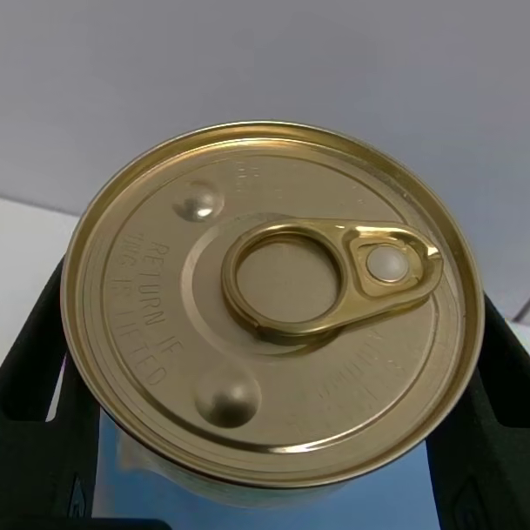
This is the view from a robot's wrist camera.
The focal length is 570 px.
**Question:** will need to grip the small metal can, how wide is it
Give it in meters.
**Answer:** Around 0.066 meters.

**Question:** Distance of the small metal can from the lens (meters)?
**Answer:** Around 0.086 meters.

